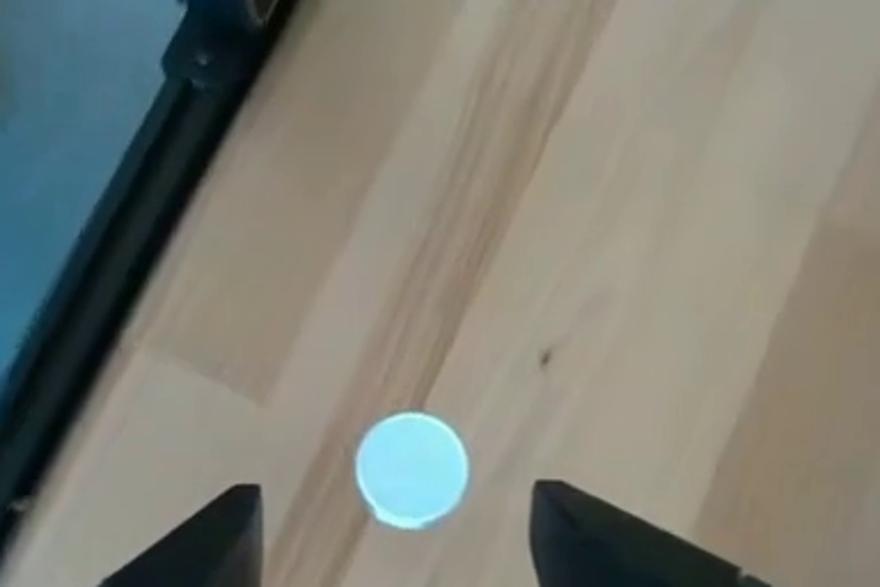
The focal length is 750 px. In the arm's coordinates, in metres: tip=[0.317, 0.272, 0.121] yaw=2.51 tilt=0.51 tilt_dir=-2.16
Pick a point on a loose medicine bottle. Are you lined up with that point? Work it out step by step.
Loose medicine bottle: pixel (409, 468)
Where the gripper would land: (385, 512)
Error right in the picture: about 0.005 m
Error up in the picture: about 0.010 m
Picture right, in the arm's axes = (cos(yaw), sin(yaw)) = (cos(2.51), sin(2.51)) = (-0.807, 0.590)
Picture up, in the arm's axes = (-sin(yaw), cos(yaw)) = (-0.590, -0.807)
Move = error right * picture right + error up * picture up = 0.005 * (-0.807, 0.590) + 0.010 * (-0.590, -0.807) = (-0.010, -0.005) m
Target = tip + move = (0.317, 0.272) + (-0.010, -0.005) = (0.307, 0.267) m
Length of the move = sqrt((-0.010)^2 + (-0.005)^2) = 0.011 m
Lined up (within 0.02 m)? 0.011 < 0.02, so yes
